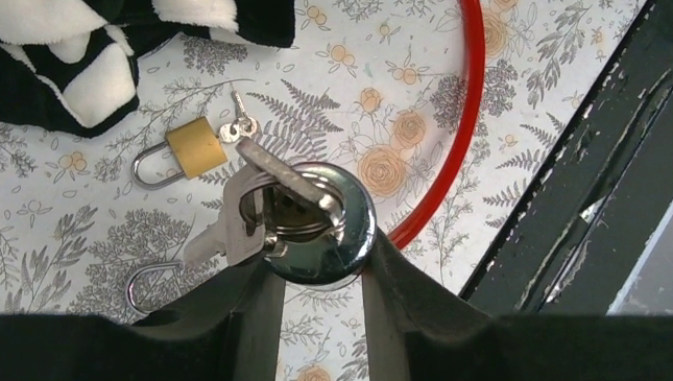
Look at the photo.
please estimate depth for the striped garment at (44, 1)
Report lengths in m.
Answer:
0.221
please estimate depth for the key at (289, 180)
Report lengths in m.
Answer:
0.106
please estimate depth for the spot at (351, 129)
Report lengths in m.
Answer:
0.352
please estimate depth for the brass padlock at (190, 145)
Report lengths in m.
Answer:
0.315
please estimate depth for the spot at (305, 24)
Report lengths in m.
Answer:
0.342
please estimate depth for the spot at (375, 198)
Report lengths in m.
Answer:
0.358
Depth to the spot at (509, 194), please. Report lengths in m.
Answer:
0.382
